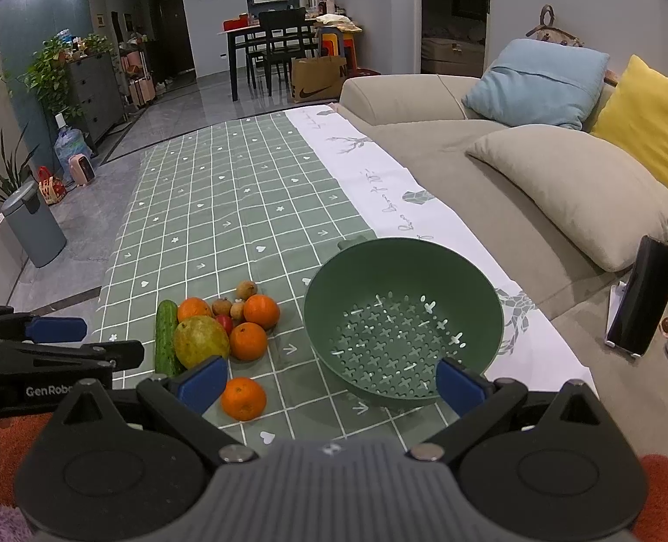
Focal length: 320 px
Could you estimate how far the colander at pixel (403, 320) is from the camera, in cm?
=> 38.6cm.
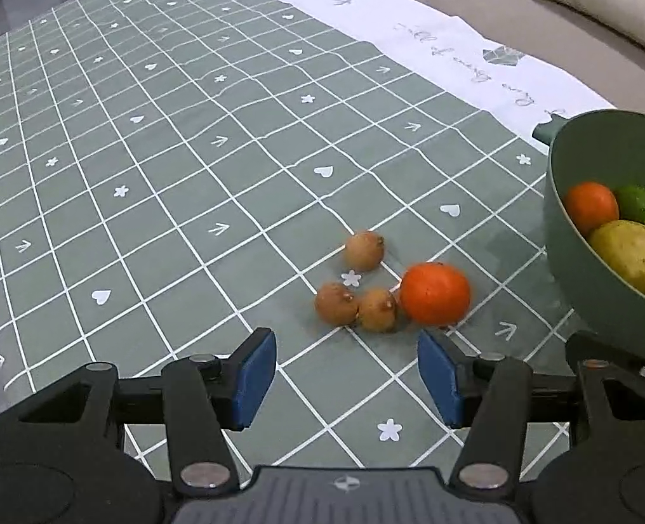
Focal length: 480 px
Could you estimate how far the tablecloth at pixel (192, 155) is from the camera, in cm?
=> 39.9cm.
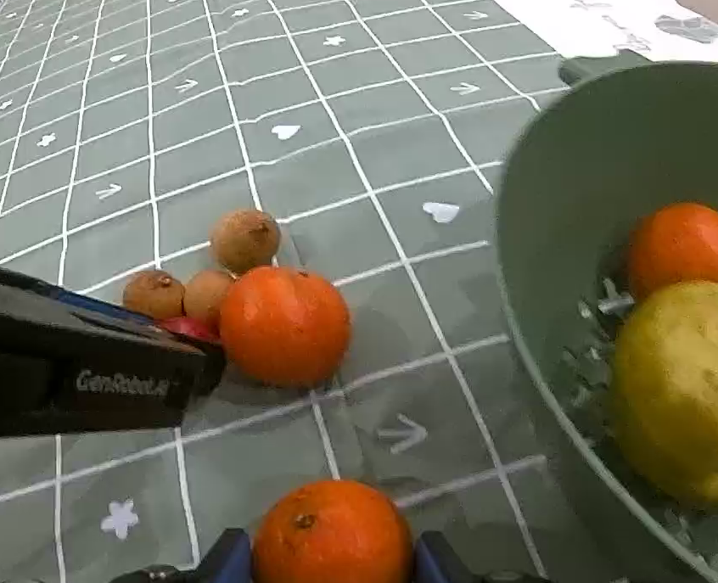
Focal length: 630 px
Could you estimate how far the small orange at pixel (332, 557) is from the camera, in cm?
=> 12.1cm.
